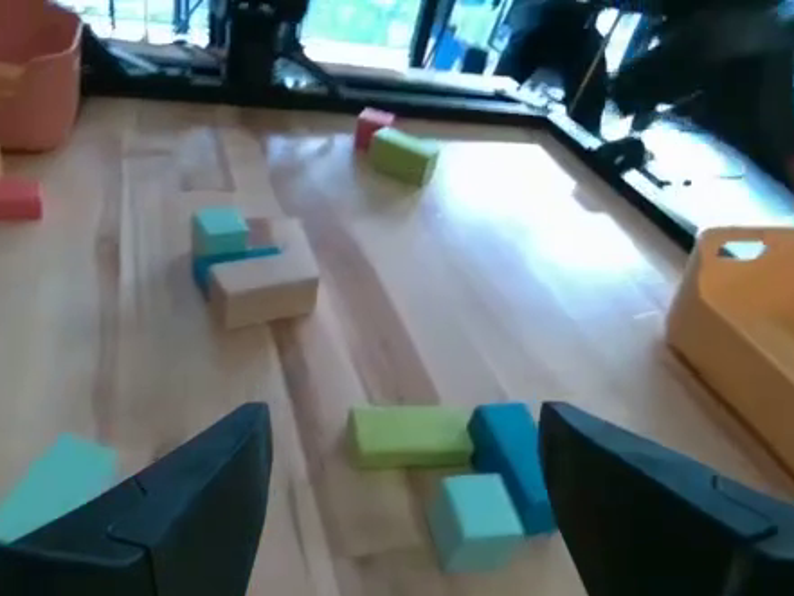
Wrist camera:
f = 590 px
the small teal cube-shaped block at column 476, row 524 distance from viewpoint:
24.7 cm.
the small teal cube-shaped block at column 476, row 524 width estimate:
3.7 cm.
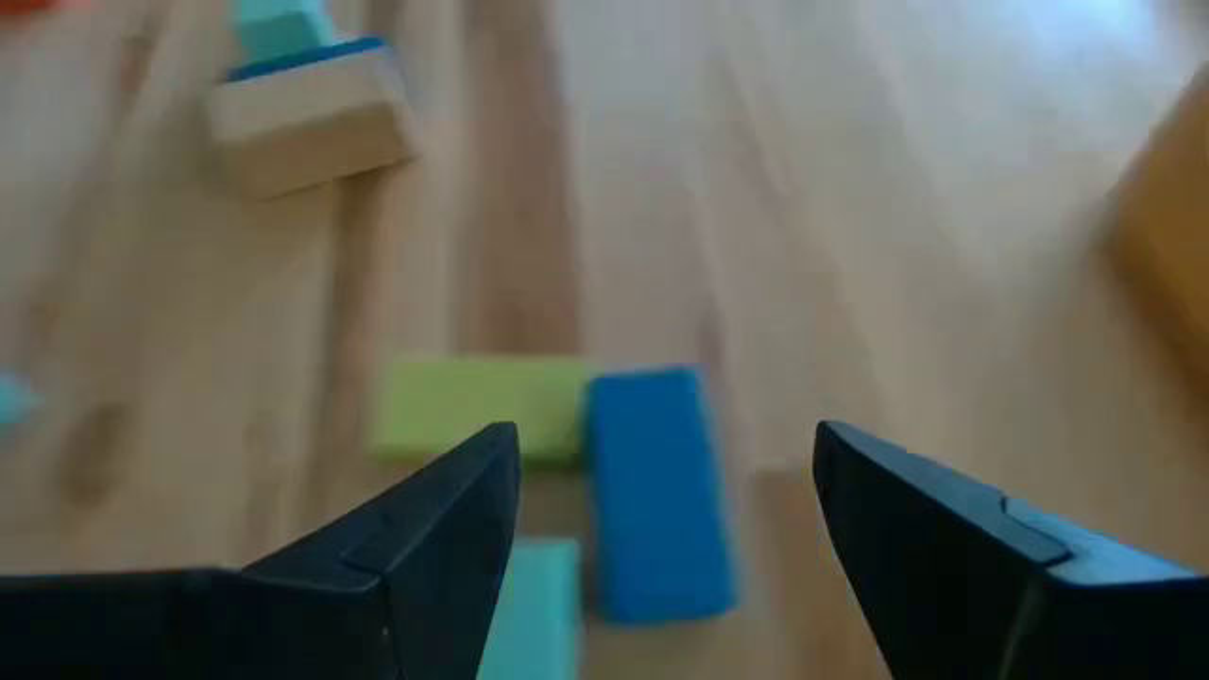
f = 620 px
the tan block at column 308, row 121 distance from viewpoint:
20.8 cm.
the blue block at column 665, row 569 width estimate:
3.1 cm.
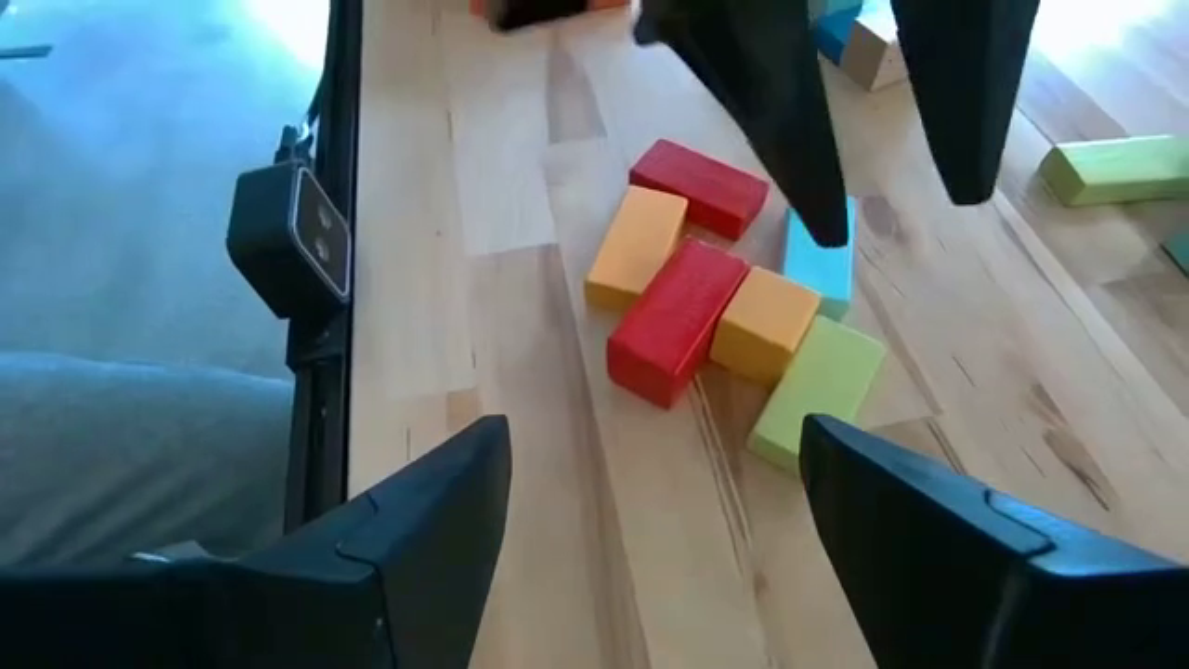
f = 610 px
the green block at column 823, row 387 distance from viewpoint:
22.5 cm.
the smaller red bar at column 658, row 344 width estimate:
3.1 cm.
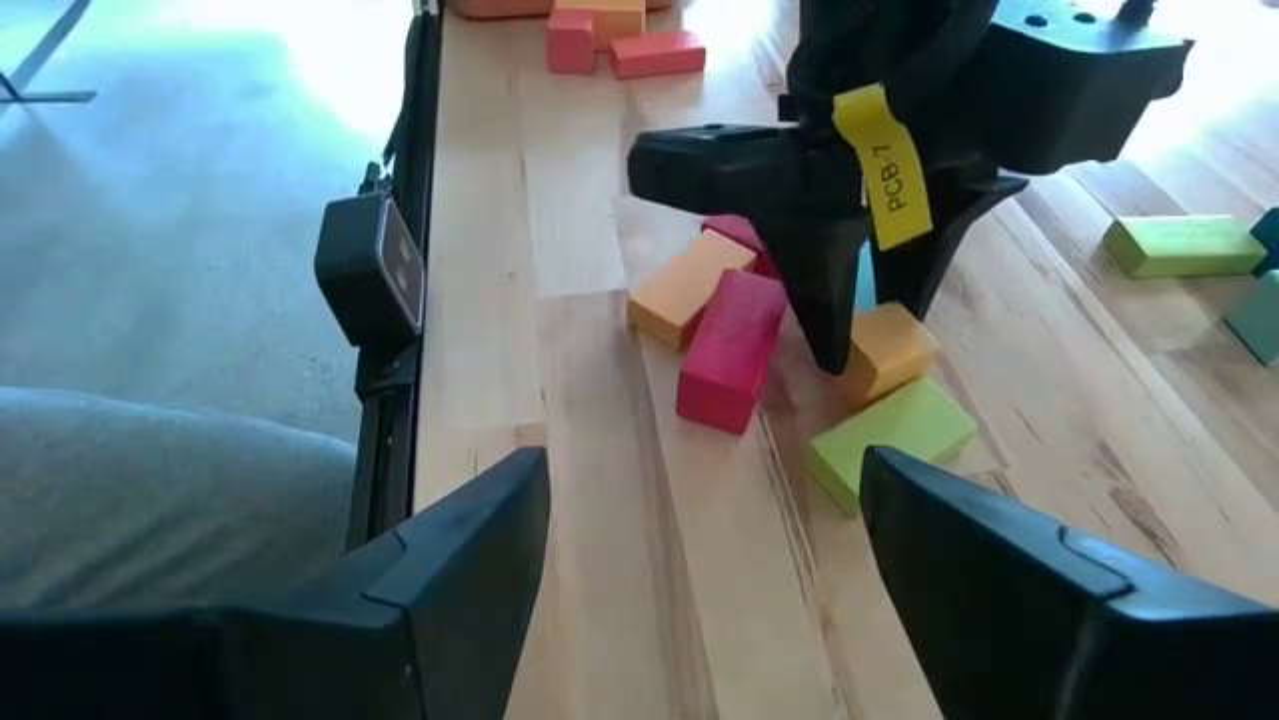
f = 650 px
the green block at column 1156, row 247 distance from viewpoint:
30.9 cm.
